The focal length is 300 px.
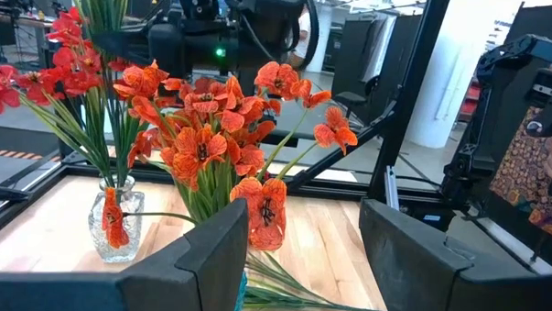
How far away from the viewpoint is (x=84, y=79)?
31.8cm

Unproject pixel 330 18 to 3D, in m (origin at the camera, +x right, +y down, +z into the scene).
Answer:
(0.802, -2.027, 4.403)

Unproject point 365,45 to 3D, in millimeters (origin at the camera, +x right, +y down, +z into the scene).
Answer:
(1220, -1494, 4023)

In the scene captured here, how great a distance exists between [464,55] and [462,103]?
568 mm

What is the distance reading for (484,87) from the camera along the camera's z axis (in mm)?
702

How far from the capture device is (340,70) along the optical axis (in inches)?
175.82

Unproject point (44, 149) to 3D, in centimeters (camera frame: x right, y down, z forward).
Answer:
(-188.5, -4.4, 240.6)

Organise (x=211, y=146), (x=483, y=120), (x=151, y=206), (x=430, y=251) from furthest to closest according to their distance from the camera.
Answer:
(x=483, y=120)
(x=151, y=206)
(x=211, y=146)
(x=430, y=251)

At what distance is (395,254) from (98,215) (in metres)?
0.426

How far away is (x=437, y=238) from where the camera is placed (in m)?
0.072

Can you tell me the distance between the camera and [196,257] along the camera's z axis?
6.3 centimetres

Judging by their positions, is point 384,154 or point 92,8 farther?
point 384,154

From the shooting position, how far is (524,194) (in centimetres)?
200.2

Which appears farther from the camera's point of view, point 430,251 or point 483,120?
point 483,120

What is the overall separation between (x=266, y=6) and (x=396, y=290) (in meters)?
0.271

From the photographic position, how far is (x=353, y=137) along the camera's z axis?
20.6 cm

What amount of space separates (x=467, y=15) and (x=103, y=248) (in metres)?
4.192

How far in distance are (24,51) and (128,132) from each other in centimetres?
454.3

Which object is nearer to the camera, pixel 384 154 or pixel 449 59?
pixel 384 154

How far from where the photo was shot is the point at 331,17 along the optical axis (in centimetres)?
439.4

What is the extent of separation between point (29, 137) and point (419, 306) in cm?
331.1

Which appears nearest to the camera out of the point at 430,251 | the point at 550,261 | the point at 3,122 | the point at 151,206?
the point at 430,251

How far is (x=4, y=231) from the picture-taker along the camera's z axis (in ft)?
1.522
